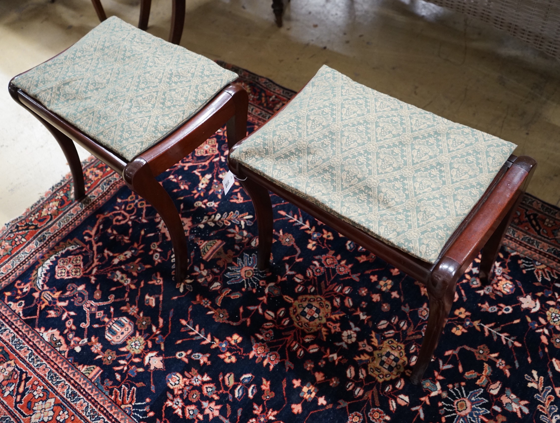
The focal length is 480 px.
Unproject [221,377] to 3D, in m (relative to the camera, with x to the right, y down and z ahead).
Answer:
(-0.17, 0.49, 1.41)

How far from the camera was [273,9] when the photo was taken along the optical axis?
94.6 inches

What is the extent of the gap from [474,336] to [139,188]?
1065mm

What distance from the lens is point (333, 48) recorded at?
7.68 ft

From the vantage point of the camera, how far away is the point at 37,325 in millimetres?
1559

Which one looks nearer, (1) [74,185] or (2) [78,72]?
(2) [78,72]

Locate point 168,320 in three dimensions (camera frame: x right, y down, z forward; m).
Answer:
(-0.36, 0.35, 1.54)

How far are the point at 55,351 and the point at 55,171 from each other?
2.73 feet

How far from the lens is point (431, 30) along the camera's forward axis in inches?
92.4

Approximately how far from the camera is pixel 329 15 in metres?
2.51

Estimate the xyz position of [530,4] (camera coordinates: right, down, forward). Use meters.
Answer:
(0.91, -0.75, 1.73)

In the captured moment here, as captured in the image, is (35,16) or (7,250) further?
(35,16)

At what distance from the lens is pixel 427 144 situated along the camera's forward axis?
3.86 feet

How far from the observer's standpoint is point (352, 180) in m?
1.13

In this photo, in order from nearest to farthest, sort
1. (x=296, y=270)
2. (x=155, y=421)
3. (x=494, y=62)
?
(x=155, y=421) → (x=296, y=270) → (x=494, y=62)

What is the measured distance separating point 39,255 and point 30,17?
170 cm

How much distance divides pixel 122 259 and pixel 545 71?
6.38 ft

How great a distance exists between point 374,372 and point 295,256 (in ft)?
1.52

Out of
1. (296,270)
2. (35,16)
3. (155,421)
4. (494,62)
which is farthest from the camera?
(35,16)

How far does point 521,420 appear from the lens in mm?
1280

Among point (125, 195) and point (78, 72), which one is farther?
point (125, 195)

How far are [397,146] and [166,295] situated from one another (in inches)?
35.7

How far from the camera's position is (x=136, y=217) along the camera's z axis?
180 cm
